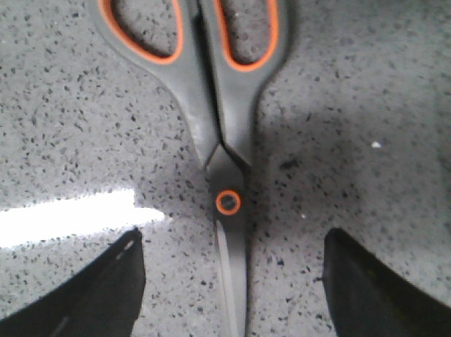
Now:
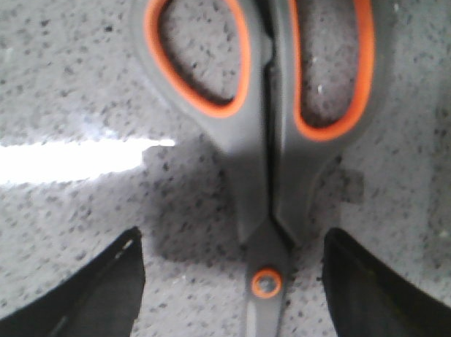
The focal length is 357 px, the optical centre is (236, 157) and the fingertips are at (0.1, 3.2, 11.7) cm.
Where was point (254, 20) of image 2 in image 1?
out of view
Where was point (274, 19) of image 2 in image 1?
out of view
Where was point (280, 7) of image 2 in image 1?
out of view
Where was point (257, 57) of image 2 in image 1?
[187, 13]
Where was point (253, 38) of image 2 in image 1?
out of view
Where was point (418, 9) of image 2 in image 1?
out of view
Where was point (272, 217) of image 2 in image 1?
[223, 144]
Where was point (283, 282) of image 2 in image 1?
[242, 201]
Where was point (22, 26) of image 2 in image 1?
[11, 23]
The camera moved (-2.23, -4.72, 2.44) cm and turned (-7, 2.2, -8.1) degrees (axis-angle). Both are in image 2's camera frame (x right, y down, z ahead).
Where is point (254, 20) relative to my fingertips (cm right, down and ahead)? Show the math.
Same point in image 1: out of view, so can't triangulate
Estimated depth: about 11.2 cm
Right of the camera = (x - centre x) * depth / focal length = (254 - 236) * 11.2 / 357 = 0.6 cm
Down from the camera = (y - centre y) * depth / focal length = (20 - 157) * 11.2 / 357 = -4.3 cm
Offset = (right, down, depth) - fingertips = (0.6, -4.3, 11.2) - (0.1, 3.2, 11.7) = (0.5, -7.5, -0.5) cm
Between the fingers? no
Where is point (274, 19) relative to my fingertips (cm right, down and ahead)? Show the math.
Same point in image 1: out of view, so can't triangulate
Estimated depth: about 11.3 cm
Right of the camera = (x - centre x) * depth / focal length = (274 - 236) * 11.3 / 357 = 1.2 cm
Down from the camera = (y - centre y) * depth / focal length = (19 - 157) * 11.3 / 357 = -4.4 cm
Offset = (right, down, depth) - fingertips = (1.2, -4.4, 11.3) - (0.1, 3.2, 11.7) = (1.1, -7.6, -0.4) cm
Between the fingers? no
